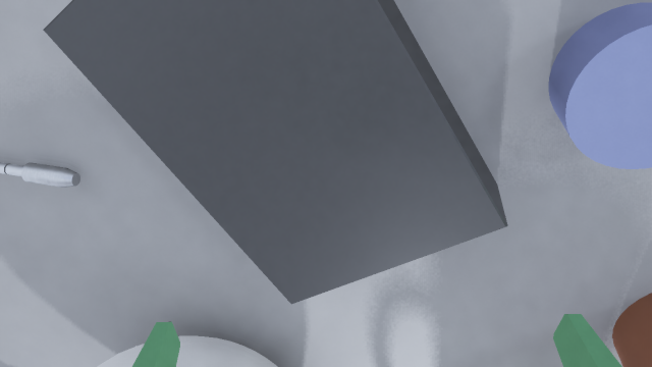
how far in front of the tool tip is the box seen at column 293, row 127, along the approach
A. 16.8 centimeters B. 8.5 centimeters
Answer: B
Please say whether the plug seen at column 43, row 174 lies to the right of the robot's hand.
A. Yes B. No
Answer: B
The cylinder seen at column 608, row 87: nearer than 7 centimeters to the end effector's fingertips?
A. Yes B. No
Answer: B
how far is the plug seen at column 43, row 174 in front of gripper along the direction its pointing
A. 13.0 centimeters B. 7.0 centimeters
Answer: A
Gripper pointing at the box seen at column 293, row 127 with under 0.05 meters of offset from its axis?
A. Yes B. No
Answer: A
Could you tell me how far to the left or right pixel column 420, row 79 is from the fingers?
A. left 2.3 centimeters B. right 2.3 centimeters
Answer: B
